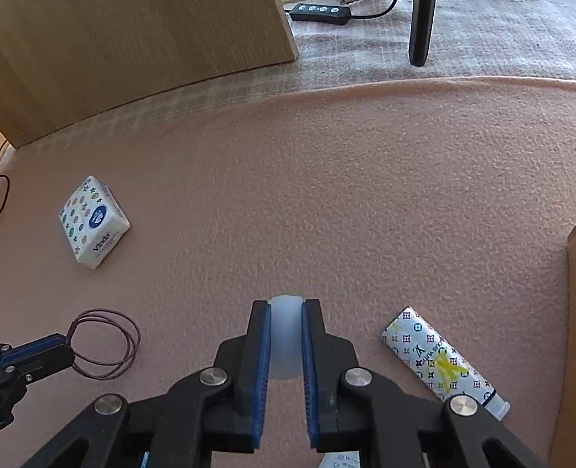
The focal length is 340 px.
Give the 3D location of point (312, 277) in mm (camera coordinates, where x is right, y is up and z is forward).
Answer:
(15, -26, 205)

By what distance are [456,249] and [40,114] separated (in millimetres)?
553

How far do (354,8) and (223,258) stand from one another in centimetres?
29.3

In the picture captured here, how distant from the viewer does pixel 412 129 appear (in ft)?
0.73

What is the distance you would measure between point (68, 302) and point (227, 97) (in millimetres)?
248

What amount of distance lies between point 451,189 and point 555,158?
86 mm

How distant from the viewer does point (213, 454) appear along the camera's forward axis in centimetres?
17.7

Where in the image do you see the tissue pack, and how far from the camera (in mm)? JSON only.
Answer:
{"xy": [94, 222], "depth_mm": 253}

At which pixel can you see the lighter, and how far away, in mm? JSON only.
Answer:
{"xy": [444, 362], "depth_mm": 151}

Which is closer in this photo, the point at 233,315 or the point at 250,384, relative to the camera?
the point at 250,384

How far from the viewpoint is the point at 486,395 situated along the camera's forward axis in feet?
0.45

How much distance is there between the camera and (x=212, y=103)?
309 millimetres

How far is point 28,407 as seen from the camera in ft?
0.78

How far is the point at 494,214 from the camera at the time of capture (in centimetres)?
18.0

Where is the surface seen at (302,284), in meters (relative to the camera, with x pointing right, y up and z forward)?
(0.009, -0.031, 0.205)

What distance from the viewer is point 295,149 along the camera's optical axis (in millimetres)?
248

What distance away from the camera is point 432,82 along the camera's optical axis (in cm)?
22.9

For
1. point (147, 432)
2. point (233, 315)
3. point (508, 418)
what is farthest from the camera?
point (233, 315)

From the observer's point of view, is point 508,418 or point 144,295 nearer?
point 508,418

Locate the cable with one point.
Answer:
[107,343]
